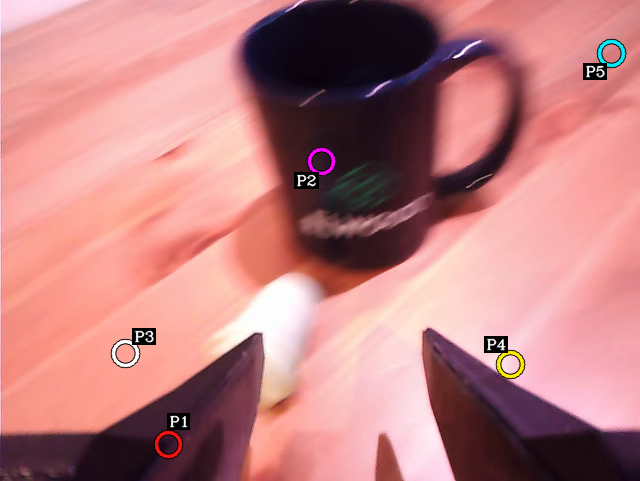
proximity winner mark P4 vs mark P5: Mark P4
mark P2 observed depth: 17.2 cm
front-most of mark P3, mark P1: Mark P1
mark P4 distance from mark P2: 11.0 cm
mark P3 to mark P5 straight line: 36.1 cm
